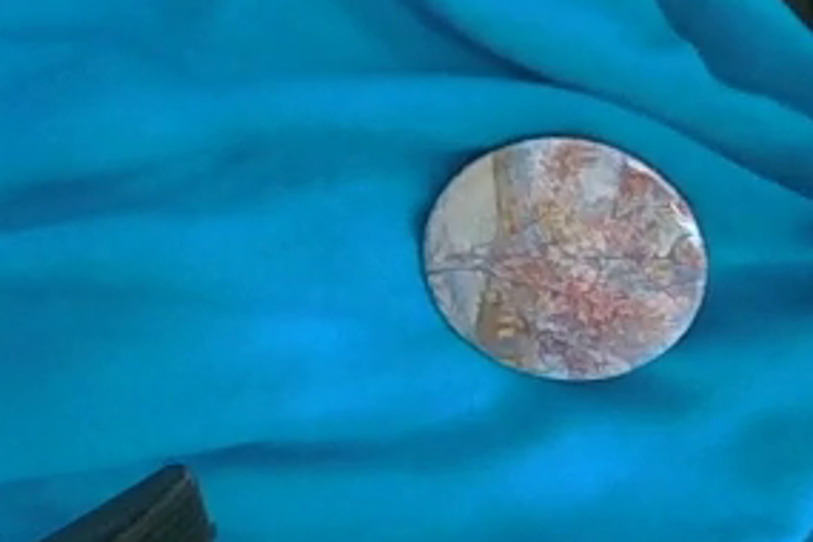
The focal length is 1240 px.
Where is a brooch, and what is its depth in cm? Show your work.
Location: (566, 255)
Edge pixels: (423, 259), (706, 259)
Apparent span = 706 − 423 = 283 px
Physical span ≈ 4.3 cm
Depth = focal length × physical span ÷ apparent span = 1240 × 4.3 ÷ 283 = 18.8 cm
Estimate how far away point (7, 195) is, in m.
0.18
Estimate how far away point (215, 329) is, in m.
0.18
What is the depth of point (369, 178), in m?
0.19
